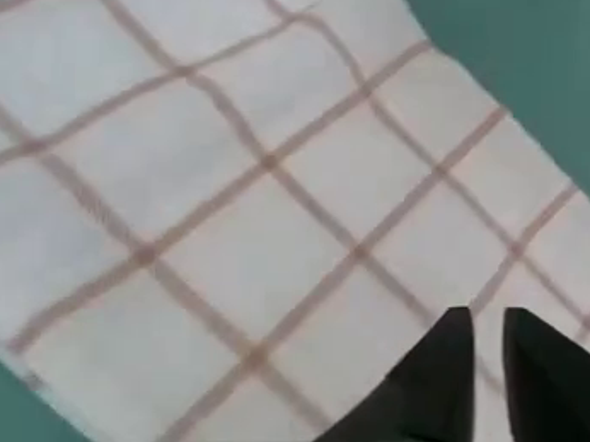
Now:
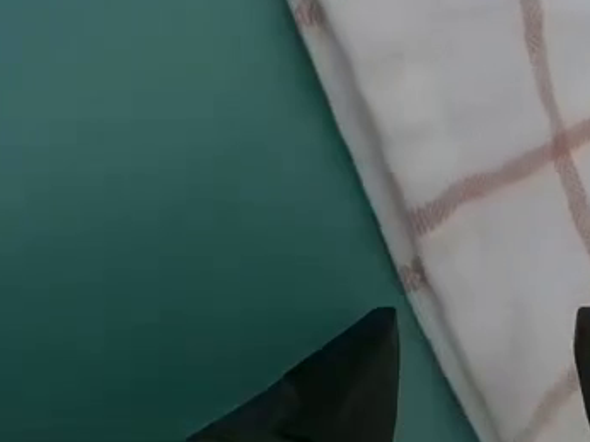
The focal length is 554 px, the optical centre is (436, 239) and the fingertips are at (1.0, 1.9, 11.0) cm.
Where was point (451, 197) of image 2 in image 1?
[38, 322]
